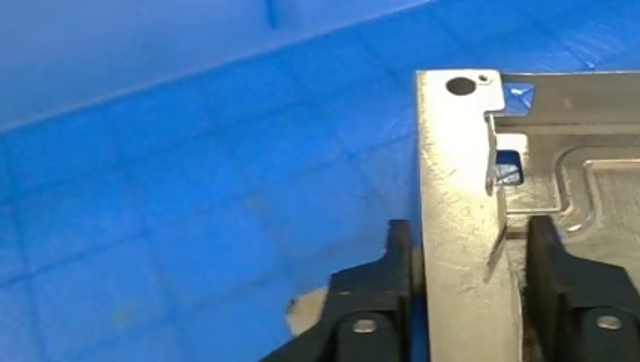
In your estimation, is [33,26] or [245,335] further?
[33,26]

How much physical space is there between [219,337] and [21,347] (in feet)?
0.20

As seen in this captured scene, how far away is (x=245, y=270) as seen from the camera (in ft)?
0.74

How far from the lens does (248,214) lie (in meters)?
0.24

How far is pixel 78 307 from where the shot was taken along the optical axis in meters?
0.22

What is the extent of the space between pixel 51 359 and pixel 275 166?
100 mm

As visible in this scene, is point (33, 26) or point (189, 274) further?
point (33, 26)

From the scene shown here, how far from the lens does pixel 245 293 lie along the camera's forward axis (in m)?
0.22

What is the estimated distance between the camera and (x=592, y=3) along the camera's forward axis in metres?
0.31

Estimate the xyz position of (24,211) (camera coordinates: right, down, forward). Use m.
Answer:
(-0.106, 0.012, 0.257)

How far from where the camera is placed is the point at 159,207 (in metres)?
0.25

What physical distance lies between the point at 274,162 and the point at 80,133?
83 millimetres

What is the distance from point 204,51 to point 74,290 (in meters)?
0.12

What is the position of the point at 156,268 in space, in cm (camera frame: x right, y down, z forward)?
(-5.4, 3.0, 23.0)

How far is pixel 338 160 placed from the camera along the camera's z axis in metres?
0.25

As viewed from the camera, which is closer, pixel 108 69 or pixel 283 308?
pixel 283 308

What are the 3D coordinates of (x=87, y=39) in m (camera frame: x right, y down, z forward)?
(-0.088, -0.054, 0.274)

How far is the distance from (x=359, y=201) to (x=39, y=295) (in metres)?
0.11

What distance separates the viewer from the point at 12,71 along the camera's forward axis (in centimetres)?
27.2

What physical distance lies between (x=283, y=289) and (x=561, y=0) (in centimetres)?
20.4

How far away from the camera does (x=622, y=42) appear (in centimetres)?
28.5
